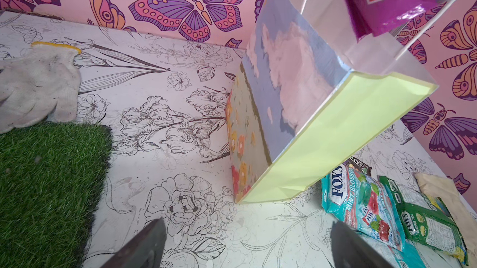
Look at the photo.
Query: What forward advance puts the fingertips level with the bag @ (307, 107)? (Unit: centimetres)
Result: about 8.5 cm
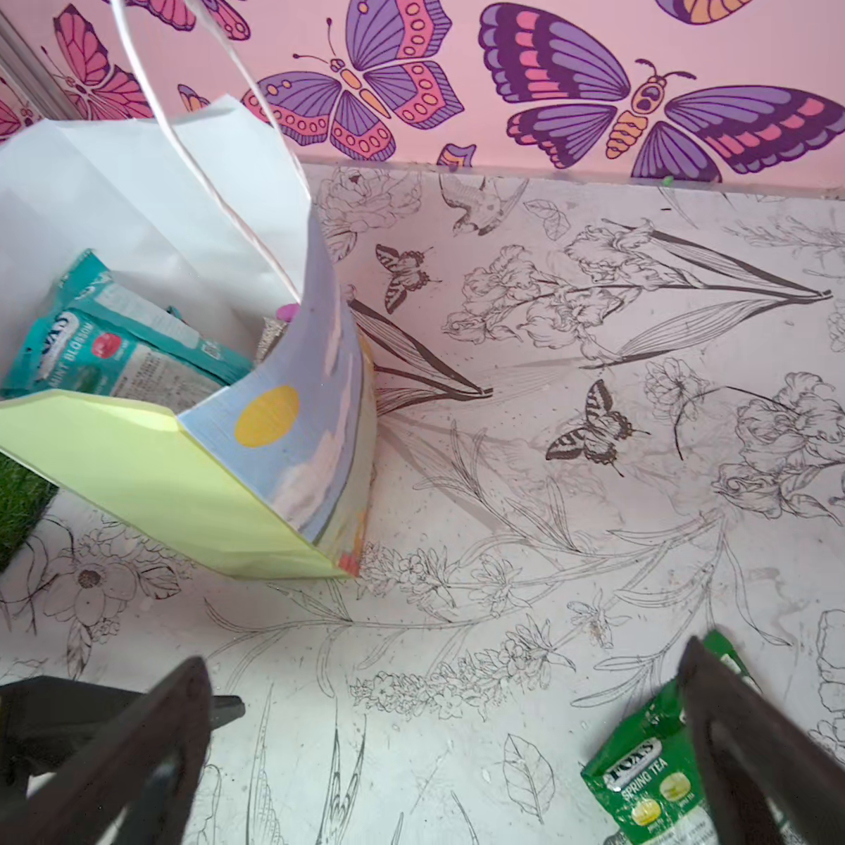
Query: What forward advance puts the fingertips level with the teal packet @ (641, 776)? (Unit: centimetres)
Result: about 11.2 cm
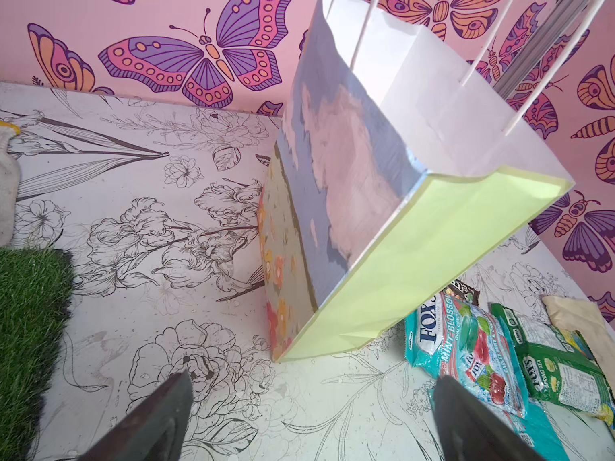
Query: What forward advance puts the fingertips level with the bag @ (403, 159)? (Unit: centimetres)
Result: about 5.3 cm
